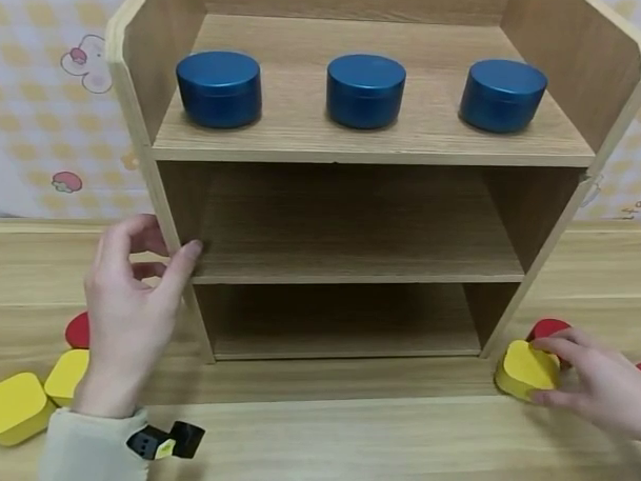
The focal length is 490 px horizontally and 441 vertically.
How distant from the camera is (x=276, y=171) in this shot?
1.746 feet

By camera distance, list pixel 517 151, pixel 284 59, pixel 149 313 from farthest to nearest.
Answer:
pixel 284 59, pixel 149 313, pixel 517 151

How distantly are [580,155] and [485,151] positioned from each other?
6.8cm

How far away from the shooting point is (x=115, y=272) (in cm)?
36.2

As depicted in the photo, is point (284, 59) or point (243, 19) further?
point (243, 19)

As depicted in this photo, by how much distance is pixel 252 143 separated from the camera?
0.32 metres

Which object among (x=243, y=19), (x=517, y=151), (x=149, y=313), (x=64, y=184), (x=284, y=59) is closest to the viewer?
(x=517, y=151)

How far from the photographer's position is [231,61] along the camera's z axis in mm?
326

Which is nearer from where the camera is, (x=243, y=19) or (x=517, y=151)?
(x=517, y=151)

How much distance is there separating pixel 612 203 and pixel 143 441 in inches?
28.05

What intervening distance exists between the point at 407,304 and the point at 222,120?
35.7 centimetres

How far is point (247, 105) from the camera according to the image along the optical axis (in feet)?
1.09

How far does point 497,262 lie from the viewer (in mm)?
448

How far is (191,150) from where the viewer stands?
0.32m

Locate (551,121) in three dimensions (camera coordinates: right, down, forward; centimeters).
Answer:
(17.5, -10.0, 36.0)

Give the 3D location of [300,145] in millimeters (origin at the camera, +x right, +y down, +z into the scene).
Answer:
(-13, -70, 325)

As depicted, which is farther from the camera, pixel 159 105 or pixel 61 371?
pixel 61 371

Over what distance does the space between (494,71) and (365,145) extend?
4.33 inches

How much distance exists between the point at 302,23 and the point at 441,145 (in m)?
0.24

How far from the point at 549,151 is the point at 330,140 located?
0.15m

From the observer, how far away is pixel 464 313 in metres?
0.59

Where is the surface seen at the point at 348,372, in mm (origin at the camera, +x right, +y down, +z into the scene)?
(32, 161, 543)

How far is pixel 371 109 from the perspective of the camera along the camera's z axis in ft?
1.09
